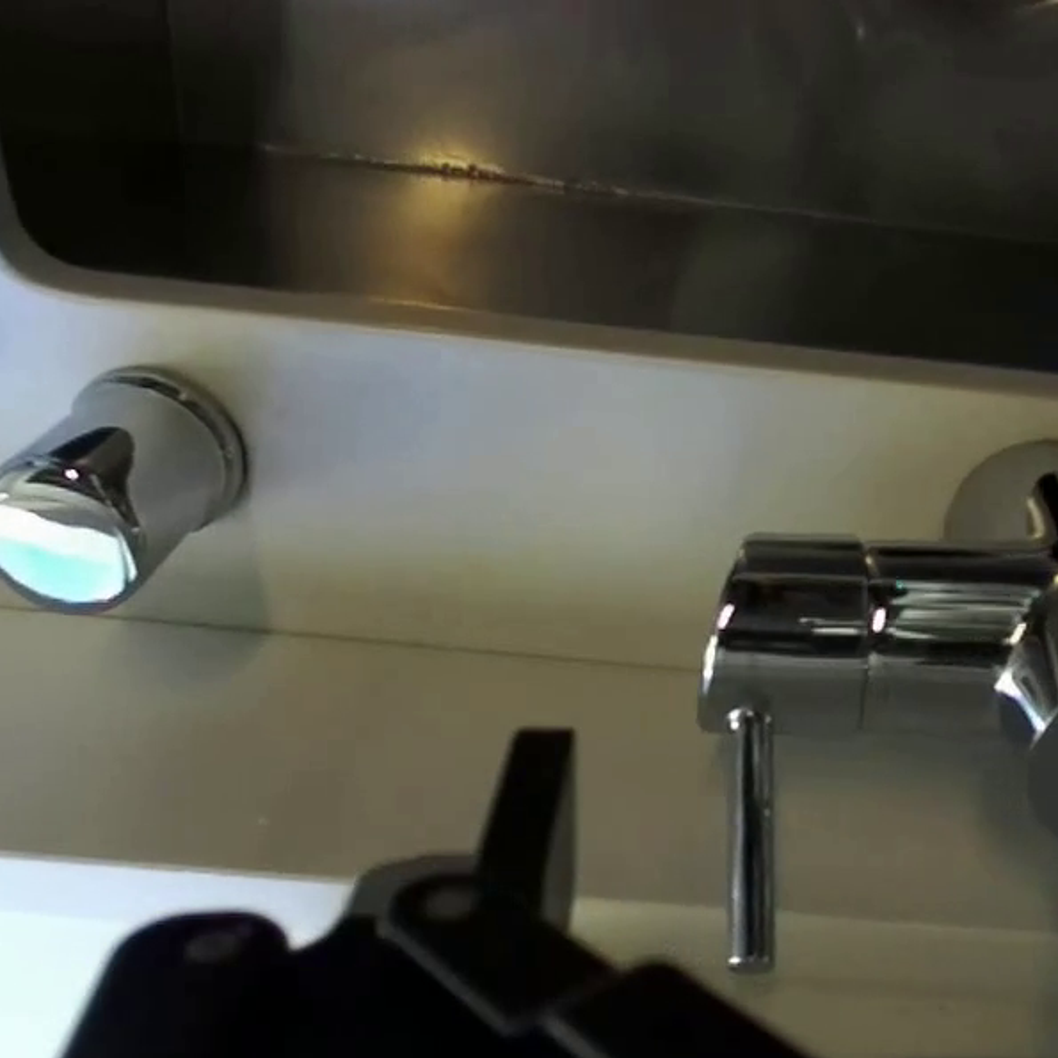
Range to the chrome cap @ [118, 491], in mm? about 307 mm
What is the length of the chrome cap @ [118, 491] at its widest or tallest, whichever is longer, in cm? about 7.2 cm
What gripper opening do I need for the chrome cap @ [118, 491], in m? about 0.041 m
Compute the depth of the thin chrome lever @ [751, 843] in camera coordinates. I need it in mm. about 284 mm
